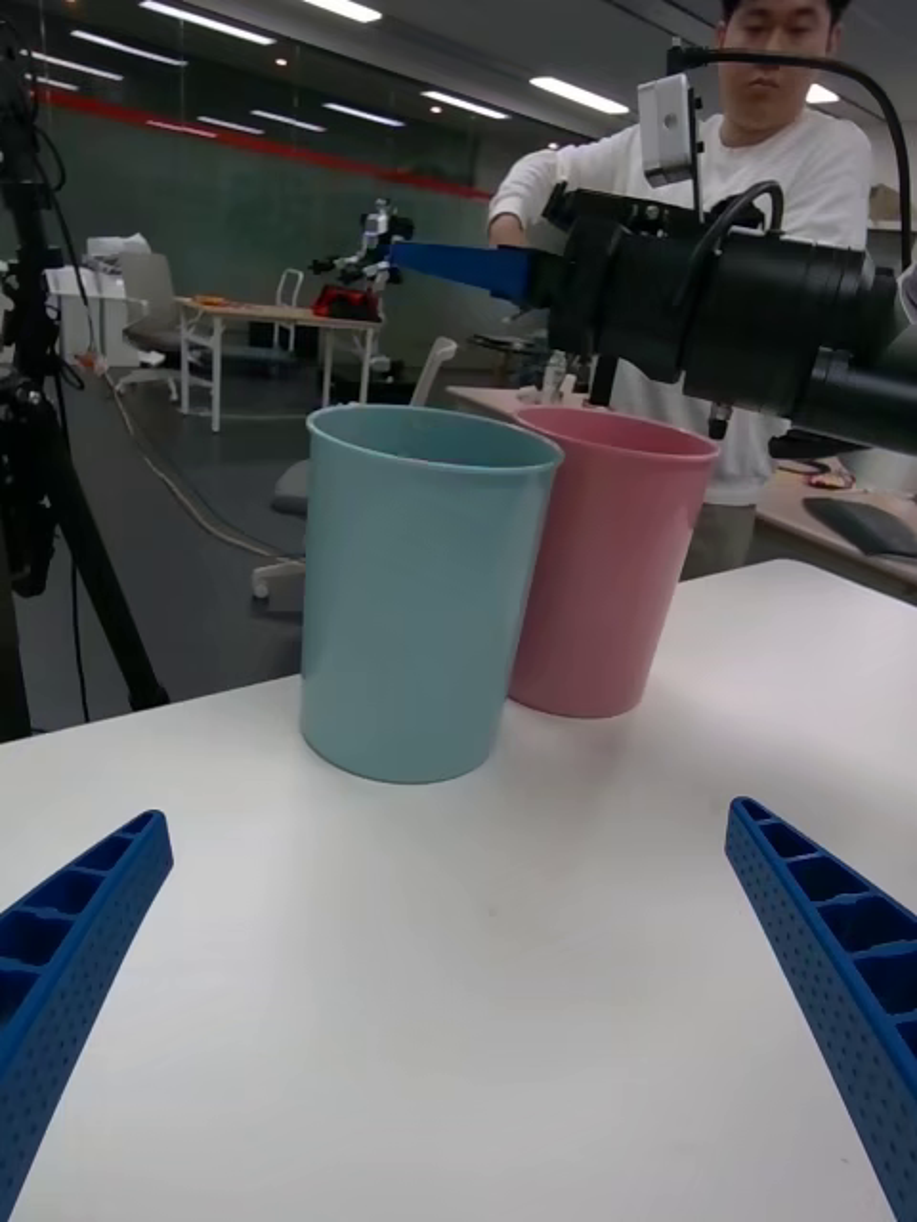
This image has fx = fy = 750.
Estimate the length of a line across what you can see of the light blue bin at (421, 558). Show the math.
True size: about 12.6 cm
Opposite edges: (306, 591), (526, 598)
Size in pixels = sqrt((526 - 306)^2 + (598 - 591)^2) = 220 px
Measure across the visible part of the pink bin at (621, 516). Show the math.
True size: about 23.6 cm
Opposite edges: (548, 712), (622, 417)
Size in pixels = sqrt((622 - 548)^2 + (712 - 417)^2) = 304 px
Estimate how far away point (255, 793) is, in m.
0.421
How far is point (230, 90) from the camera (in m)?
4.788
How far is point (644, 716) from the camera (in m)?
0.570
